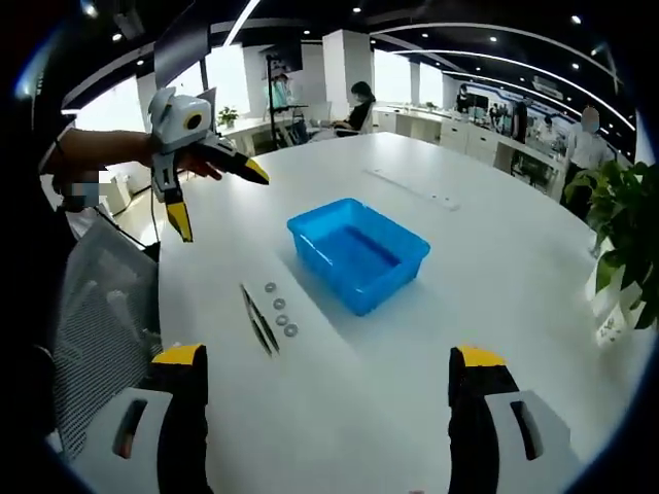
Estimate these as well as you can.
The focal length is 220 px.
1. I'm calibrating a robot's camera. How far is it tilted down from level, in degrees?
40
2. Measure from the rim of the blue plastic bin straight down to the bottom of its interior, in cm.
5.0
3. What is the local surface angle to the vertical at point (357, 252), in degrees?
90
